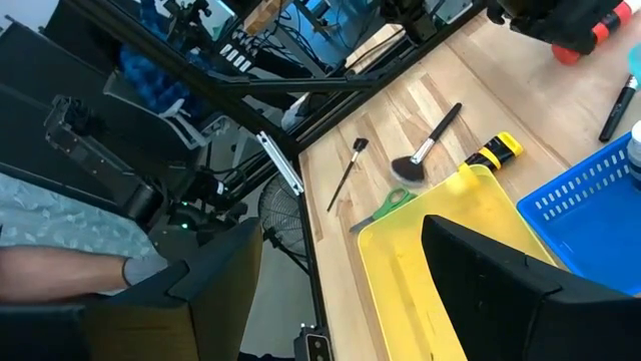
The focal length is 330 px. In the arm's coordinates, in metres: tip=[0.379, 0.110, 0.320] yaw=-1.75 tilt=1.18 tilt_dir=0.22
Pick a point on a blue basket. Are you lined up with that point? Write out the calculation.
Blue basket: pixel (582, 214)
Where the gripper would land if lowered vertically: (577, 358)
Gap right in the picture ≈ 0.059 m
Gap up in the picture ≈ 0.128 m
Picture right, in the arm's axes = (cos(yaw), sin(yaw)) = (cos(-1.75), sin(-1.75)) = (-0.178, -0.984)
Picture up, in the arm's axes = (-sin(yaw), cos(yaw)) = (0.984, -0.178)
Move = gap right × picture right + gap up × picture up = 0.059 × (-0.178, -0.984) + 0.128 × (0.984, -0.178) = (0.115, -0.081) m
Target = tip + move = (0.379, 0.110) + (0.115, -0.081) = (0.494, 0.029) m
Length of the move = √(0.115² + (-0.081)²) = 0.141 m
Lined up (within 0.02 m)? 0.141 ≥ 0.02, so no
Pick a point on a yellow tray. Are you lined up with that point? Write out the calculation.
Yellow tray: pixel (468, 199)
Where the gripper would land if lowered vertically: (577, 358)
Gap right in the picture ≈ -0.039 m
Gap up in the picture ≈ 0.184 m
Picture right, in the arm's axes = (cos(yaw), sin(yaw)) = (cos(-1.75), sin(-1.75)) = (-0.178, -0.984)
Picture up, in the arm's axes = (-sin(yaw), cos(yaw)) = (0.984, -0.178)
Move = gap right × picture right + gap up × picture up = -0.039 × (-0.178, -0.984) + 0.184 × (0.984, -0.178) = (0.188, 0.006) m
Target = tip + move = (0.379, 0.110) + (0.188, 0.006) = (0.567, 0.116) m
Length of the move = √(0.188² + 0.006²) = 0.188 m
Lined up (within 0.02 m)? 0.188 ≥ 0.02, so no
